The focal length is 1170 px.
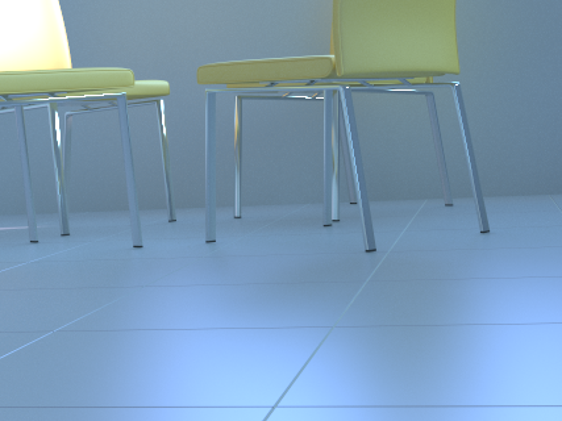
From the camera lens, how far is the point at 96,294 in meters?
1.80

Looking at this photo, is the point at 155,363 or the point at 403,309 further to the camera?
the point at 403,309

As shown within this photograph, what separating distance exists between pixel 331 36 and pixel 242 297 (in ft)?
5.89

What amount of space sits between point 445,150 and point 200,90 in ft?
2.53

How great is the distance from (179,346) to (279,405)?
0.32 m

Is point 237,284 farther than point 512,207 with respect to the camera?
No

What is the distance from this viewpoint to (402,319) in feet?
4.73

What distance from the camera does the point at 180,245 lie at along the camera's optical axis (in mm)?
2482

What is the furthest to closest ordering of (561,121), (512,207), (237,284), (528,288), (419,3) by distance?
1. (561,121)
2. (512,207)
3. (419,3)
4. (237,284)
5. (528,288)

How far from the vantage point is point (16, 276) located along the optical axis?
81.3 inches

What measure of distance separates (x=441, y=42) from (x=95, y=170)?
5.28 ft

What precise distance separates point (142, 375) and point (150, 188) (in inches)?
98.1

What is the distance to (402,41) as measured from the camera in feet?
7.46

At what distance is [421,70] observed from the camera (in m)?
2.31

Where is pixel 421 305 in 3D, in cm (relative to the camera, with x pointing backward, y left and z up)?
(-154, -18, -12)

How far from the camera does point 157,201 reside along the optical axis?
3.65m

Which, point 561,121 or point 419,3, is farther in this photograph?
point 561,121

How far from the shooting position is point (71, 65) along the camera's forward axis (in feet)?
12.0

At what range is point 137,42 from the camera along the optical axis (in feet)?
11.9

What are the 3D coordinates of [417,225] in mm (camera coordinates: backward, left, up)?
(-2666, -310, -33)

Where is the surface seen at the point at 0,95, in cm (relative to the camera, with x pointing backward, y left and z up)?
(-224, 55, 22)

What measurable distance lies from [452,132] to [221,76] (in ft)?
4.05

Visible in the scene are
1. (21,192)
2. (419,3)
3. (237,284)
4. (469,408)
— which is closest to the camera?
(469,408)
